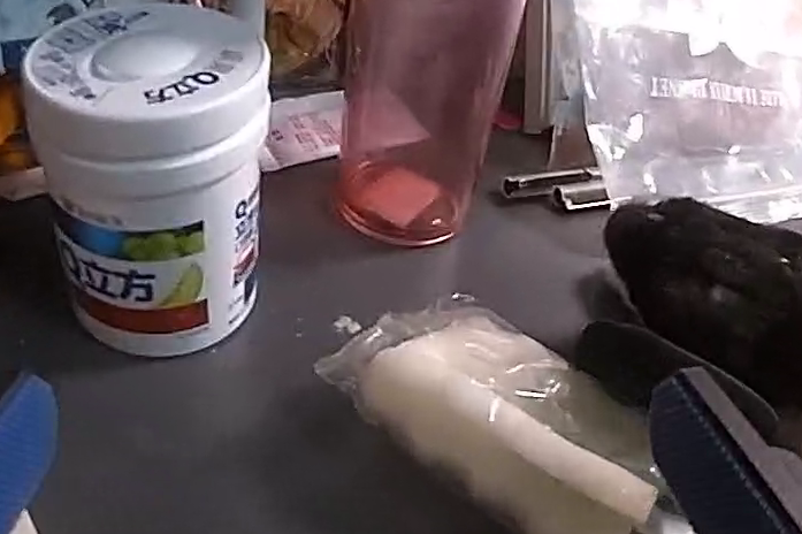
- In the image, is the plastic bag at pixel <508, 439> down or up with respect to the white jar?
= down
- Is the white jar too wide for fingers limited to a 10 centimetres opening?
= Nope.
- To bring the plastic bag at pixel <508, 439> to the white jar, is the motion to the right or to the left in the image?
= left
